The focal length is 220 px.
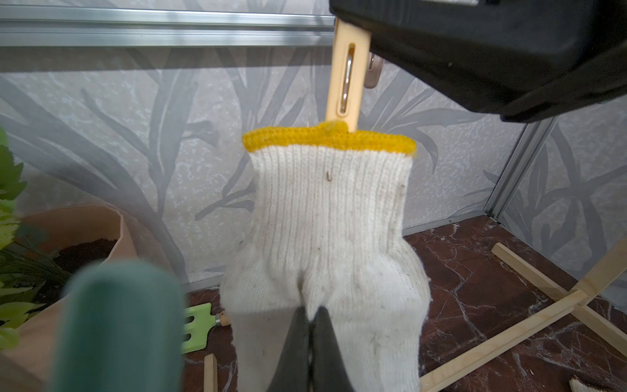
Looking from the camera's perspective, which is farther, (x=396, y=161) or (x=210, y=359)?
(x=210, y=359)

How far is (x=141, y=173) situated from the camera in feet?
1.07

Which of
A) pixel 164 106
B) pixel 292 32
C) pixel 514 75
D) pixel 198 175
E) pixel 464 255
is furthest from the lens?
pixel 464 255

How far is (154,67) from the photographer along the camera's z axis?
269mm

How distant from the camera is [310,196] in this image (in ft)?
0.29

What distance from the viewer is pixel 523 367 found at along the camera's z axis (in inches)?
12.72

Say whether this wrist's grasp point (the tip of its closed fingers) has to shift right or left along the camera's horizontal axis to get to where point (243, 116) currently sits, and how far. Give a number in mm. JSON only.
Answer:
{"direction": "left", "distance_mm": 103}

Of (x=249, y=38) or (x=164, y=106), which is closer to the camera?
(x=249, y=38)

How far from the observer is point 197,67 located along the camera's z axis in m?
0.28

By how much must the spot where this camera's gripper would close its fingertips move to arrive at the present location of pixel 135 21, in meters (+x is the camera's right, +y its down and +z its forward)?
(-0.176, -0.213, 0.123)

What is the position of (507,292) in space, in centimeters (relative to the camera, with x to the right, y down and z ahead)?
(37.1, 17.3, 41.8)

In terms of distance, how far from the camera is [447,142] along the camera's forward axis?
483 millimetres

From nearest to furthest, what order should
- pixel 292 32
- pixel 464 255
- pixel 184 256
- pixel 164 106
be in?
1. pixel 292 32
2. pixel 164 106
3. pixel 184 256
4. pixel 464 255

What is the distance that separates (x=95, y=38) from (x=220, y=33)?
0.12 metres

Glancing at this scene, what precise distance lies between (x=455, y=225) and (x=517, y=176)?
0.653ft

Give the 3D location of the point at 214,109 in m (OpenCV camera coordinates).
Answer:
(-0.139, -0.114, 0.313)

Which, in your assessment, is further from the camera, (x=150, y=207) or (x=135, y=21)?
(x=150, y=207)

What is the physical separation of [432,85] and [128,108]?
347 millimetres

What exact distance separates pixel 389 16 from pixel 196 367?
429 millimetres

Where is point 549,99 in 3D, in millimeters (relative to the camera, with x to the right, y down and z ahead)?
(83, -32, 77)

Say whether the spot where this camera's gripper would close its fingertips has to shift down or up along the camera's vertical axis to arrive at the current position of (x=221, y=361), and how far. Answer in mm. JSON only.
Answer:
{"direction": "down", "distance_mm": 181}

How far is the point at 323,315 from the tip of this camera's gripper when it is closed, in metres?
0.01

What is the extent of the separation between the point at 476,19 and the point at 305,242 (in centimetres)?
8.7

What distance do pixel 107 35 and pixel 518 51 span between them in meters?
0.32

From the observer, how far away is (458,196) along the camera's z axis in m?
0.59

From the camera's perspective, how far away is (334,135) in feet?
0.28

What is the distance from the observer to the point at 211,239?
420 mm
